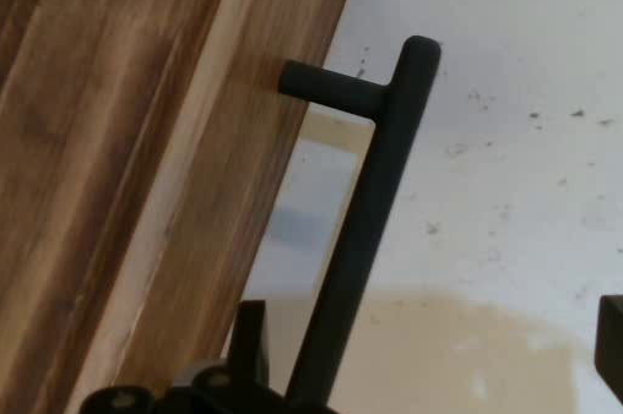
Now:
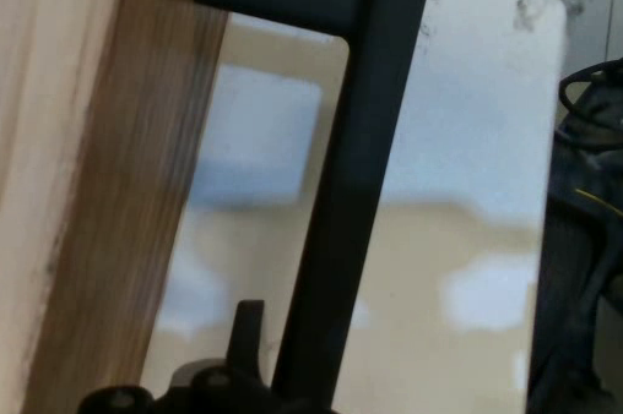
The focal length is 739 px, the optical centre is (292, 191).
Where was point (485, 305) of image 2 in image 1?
out of view
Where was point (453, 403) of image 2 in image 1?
out of view
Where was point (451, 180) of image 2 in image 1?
out of view
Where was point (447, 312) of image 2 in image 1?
out of view
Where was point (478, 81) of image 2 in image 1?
out of view
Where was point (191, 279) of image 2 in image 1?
out of view
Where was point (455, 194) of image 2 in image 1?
out of view
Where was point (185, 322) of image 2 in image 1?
out of view
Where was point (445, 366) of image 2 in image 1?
out of view
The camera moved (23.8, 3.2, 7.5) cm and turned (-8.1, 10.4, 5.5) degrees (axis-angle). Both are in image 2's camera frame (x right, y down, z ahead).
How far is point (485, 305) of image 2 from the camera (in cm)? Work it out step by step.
In image 1: out of view, so can't triangulate
Estimated depth ≈ 24.3 cm
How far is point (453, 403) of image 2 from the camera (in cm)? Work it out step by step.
In image 1: out of view, so can't triangulate
Estimated depth ≈ 24.1 cm
